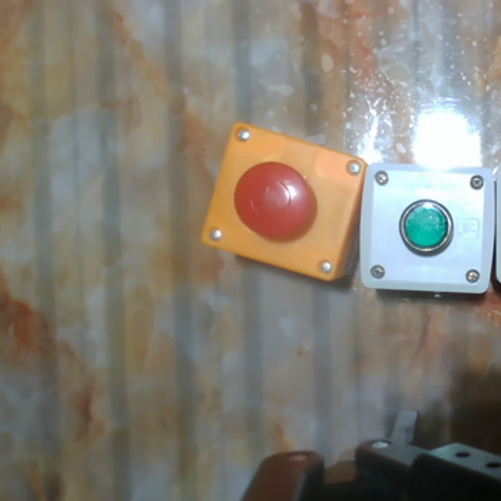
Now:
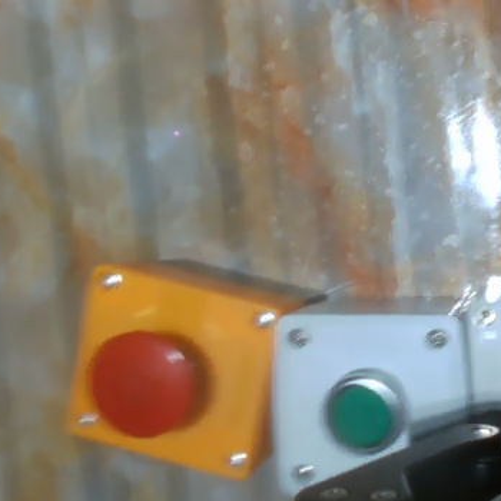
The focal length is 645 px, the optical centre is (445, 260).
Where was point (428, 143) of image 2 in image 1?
[462, 65]
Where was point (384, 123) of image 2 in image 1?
[431, 49]
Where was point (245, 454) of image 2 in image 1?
[332, 264]
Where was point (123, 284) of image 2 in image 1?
[254, 137]
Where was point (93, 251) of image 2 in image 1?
[201, 131]
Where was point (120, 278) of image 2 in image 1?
[251, 134]
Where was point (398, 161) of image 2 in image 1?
[440, 77]
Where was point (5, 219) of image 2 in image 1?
[130, 102]
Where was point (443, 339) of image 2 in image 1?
[480, 183]
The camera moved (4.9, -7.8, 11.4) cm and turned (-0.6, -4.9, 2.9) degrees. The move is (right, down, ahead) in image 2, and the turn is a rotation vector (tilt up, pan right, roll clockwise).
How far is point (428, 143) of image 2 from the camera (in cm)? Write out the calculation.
In image 1: (462, 65)
Lens distortion: small
Corrected for the turn = (462, 65) rotated by (0.6, 4.9, -2.9) degrees = (507, 55)
Parallax in y = 55 - 143 = -88 px
Pixels from centre = 55 - 260 = -205 px
Depth = (focal length * move down - pixels from centre * move ahead) / parallax = (645 * (-7.8) - (-205) * 11.4) / (-88) = (-5031 - (-2337)) / (-88) = -2694 / (-88) = 30.6 cm
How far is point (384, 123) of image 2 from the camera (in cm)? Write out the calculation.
In image 1: (431, 49)
Lens distortion: small
Corrected for the turn = (431, 49) rotated by (0.6, 4.9, -2.9) degrees = (475, 41)
Parallax in x = 475 - 384 = 91 px
Pixels from centre = 475 - 445 = 30 px
Depth = (focal length * move right - pixels from centre * move ahead) / parallax = (645 * 4.9 - 30 * 11.4) / 91 = (3160.5 - 342) / 91 = 2818.5 / 91 = 31.0 cm
